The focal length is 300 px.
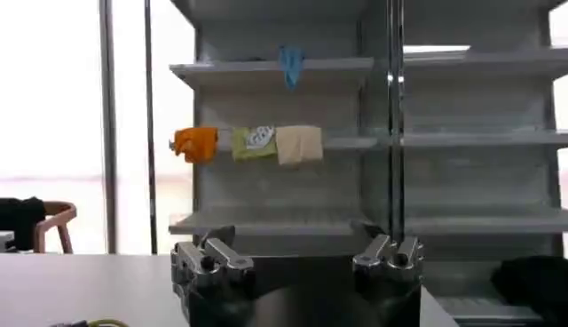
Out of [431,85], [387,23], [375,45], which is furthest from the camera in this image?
[431,85]

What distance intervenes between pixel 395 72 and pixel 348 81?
1.213ft

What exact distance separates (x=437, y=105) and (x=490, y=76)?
27.3cm

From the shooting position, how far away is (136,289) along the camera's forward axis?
1.762 feet

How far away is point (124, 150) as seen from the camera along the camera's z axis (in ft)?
6.346

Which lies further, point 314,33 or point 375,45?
point 314,33

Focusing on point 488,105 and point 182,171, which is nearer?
point 488,105

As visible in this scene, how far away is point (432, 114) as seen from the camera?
5.136 feet

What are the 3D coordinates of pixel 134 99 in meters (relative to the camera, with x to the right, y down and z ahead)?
(-1.003, -0.452, 1.916)

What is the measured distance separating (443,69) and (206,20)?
125.1cm

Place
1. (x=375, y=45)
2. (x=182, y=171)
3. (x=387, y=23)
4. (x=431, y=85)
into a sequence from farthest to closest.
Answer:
1. (x=182, y=171)
2. (x=431, y=85)
3. (x=375, y=45)
4. (x=387, y=23)

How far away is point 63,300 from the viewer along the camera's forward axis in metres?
0.496

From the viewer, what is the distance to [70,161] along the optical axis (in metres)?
1.989

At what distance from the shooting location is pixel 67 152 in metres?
1.988

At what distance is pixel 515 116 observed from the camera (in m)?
1.543

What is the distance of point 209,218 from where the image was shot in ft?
4.578

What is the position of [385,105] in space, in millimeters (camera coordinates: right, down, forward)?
(378, -245, 1131)

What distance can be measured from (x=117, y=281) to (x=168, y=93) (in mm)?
1531

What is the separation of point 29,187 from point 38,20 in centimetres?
113.2

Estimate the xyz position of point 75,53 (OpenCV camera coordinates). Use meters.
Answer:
(-1.420, -0.772, 1.951)

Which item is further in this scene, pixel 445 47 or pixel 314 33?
pixel 314 33

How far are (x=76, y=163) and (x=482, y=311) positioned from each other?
2.448m

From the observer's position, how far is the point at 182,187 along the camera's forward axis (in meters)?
1.879
